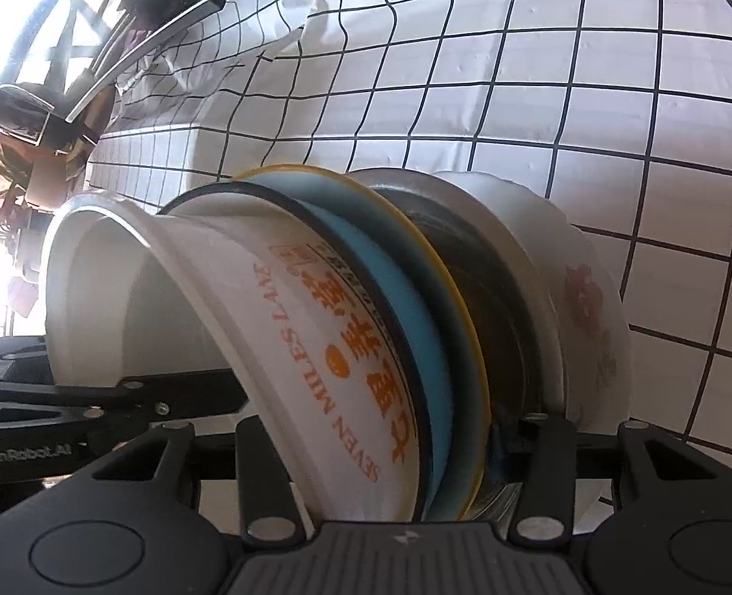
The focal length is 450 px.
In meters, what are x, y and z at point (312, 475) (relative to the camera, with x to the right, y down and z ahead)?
(-0.009, 0.028, 0.067)

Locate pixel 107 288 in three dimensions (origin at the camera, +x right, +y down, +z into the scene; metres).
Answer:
(-0.101, -0.003, 0.157)

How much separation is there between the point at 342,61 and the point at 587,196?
0.23 m

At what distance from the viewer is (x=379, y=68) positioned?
299 millimetres

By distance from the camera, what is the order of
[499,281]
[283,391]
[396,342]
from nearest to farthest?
[283,391], [396,342], [499,281]

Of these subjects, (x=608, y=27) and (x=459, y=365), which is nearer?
(x=459, y=365)

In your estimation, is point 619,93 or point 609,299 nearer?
point 609,299

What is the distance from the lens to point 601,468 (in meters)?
0.08

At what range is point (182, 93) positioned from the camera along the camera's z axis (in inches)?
19.42

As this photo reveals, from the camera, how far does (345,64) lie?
0.32 meters

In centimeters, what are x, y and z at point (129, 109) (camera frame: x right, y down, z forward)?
(-38.6, -29.5, 61.5)

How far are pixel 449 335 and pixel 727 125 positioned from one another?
177 mm

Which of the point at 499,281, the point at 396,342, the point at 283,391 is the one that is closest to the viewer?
the point at 283,391

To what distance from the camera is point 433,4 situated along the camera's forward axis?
0.889ft

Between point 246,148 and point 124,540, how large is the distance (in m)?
0.37

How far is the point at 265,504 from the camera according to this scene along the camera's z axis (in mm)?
63

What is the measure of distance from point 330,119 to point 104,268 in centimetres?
22.4

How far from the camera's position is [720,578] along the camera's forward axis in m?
0.04

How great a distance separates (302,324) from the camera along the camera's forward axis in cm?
7.6

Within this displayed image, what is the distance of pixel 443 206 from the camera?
0.13 meters

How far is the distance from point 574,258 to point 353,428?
11.6 cm

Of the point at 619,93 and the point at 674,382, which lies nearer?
the point at 674,382

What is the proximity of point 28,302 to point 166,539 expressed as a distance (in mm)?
1130
